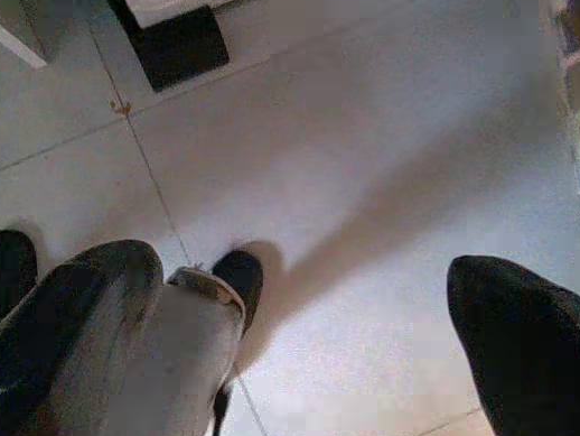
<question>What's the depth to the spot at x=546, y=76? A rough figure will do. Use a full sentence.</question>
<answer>As far as I can tell, the spot at x=546, y=76 is 0.65 metres from the camera.</answer>
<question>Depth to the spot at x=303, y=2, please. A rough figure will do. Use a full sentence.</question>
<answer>The camera sees the spot at x=303, y=2 at a depth of 0.61 metres.</answer>
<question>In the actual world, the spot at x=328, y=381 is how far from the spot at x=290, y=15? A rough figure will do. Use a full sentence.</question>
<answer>The distance of the spot at x=328, y=381 from the spot at x=290, y=15 is about 0.51 metres.</answer>
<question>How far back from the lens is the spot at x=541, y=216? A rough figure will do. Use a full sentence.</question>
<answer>In camera coordinates, the spot at x=541, y=216 has a depth of 0.66 metres.</answer>
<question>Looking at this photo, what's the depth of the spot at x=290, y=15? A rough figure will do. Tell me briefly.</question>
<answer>The spot at x=290, y=15 is at a depth of 0.61 metres.</answer>
